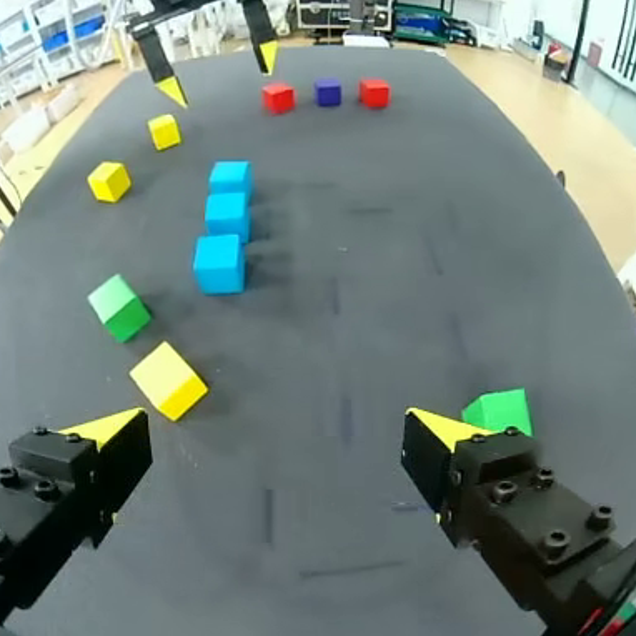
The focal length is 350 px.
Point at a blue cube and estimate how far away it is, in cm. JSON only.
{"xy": [220, 253], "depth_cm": 23.6}
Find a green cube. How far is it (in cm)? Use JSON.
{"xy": [120, 310], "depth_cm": 21.5}
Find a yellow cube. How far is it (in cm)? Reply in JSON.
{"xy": [168, 382], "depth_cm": 18.4}
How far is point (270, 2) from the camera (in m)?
2.910
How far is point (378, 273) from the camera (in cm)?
25.6
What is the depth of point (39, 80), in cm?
308.8
